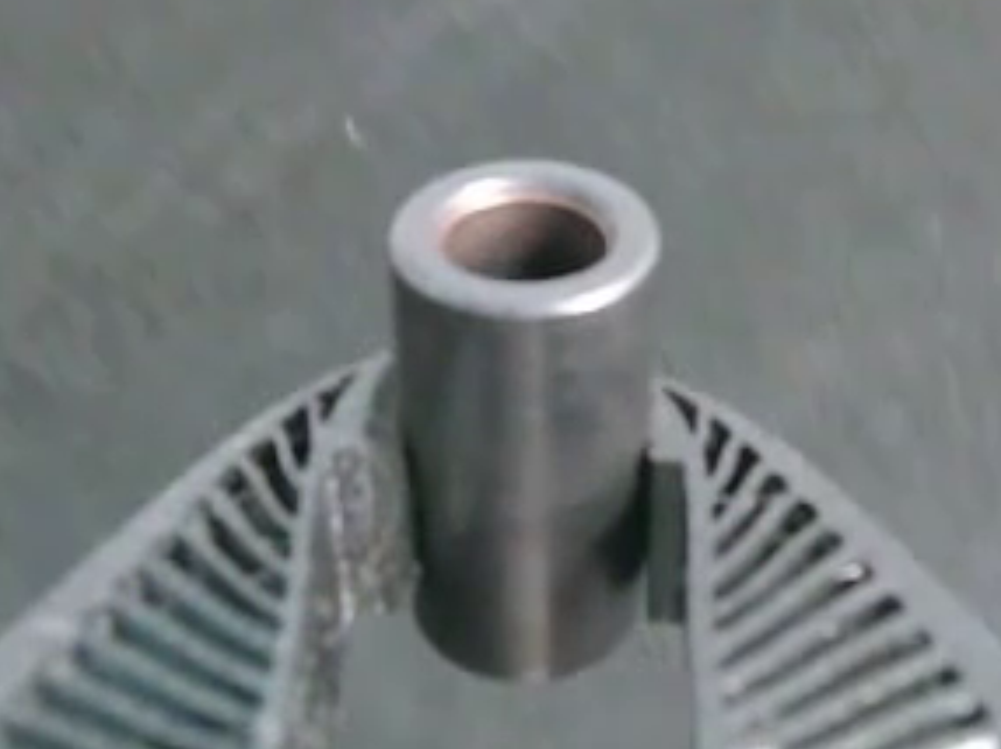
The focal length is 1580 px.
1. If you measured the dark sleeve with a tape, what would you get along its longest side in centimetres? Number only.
4.2
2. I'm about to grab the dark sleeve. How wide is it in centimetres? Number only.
1.9
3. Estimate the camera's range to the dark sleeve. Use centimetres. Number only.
11.5
